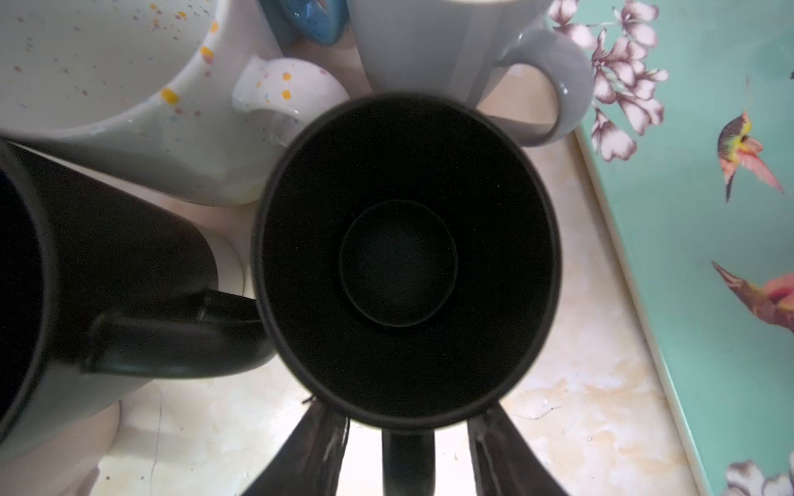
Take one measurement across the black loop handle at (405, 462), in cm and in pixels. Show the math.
Physical span ≈ 1.6 cm
Opposite edges: (382, 462), (435, 462)
Apparent span = 435 - 382 = 53 px
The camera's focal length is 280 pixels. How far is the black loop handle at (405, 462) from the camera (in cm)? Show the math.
Depth = focal length · physical span / apparent span = 280 · 1.6 / 53 = 8.5 cm
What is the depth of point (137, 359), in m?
0.071
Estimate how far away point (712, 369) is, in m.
0.161
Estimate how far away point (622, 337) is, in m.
0.165
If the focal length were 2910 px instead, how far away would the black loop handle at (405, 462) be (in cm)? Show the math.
Depth = focal length · physical span / apparent span = 2910 · 1.6 / 53 = 87.8 cm
